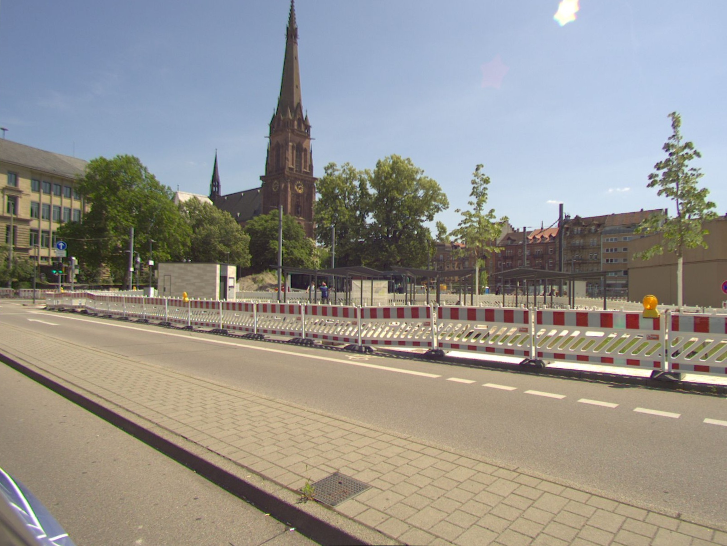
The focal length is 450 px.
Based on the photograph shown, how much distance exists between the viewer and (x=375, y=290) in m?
30.8

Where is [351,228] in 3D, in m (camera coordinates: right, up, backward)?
(-1.73, 6.70, -69.73)

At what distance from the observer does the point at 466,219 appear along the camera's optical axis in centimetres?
1569

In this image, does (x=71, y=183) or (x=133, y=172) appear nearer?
(x=133, y=172)

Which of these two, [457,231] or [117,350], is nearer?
[117,350]

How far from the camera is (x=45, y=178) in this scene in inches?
3053

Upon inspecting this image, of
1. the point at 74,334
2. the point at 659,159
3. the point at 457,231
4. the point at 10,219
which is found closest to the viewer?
the point at 659,159

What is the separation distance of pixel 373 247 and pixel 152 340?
52.1 meters

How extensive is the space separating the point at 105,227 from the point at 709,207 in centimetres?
6983

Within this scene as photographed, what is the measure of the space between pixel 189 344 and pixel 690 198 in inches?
515

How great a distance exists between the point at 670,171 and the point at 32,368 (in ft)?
45.7

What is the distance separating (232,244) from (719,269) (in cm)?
7130

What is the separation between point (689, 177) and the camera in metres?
10.7

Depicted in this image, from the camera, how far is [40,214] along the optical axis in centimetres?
7676

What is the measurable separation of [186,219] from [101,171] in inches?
538

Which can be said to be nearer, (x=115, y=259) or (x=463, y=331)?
(x=463, y=331)

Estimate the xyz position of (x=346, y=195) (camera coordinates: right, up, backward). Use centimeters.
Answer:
(-265, 1211, -7337)

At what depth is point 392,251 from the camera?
61.9m

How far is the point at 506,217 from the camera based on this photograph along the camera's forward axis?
52.6ft

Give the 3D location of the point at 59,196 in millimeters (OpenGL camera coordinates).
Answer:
(-52276, 12857, -80232)

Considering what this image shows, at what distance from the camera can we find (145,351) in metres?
10.4

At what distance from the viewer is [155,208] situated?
67.6 meters

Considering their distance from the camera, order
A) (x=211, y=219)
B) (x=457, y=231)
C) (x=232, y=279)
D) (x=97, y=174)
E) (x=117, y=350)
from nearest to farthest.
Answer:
(x=117, y=350) < (x=457, y=231) < (x=232, y=279) < (x=97, y=174) < (x=211, y=219)
